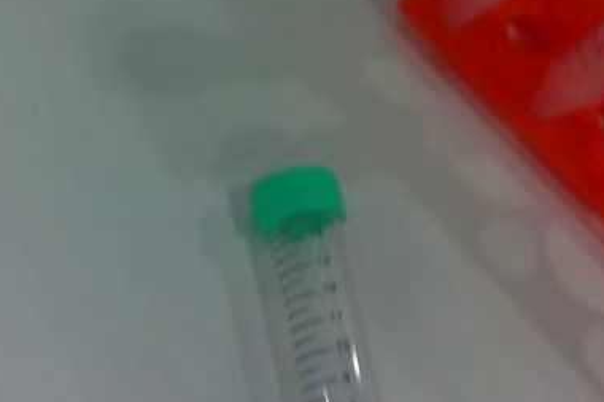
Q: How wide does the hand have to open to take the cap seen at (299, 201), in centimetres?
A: about 2.0 centimetres
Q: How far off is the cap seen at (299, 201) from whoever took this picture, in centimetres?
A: about 21.0 centimetres
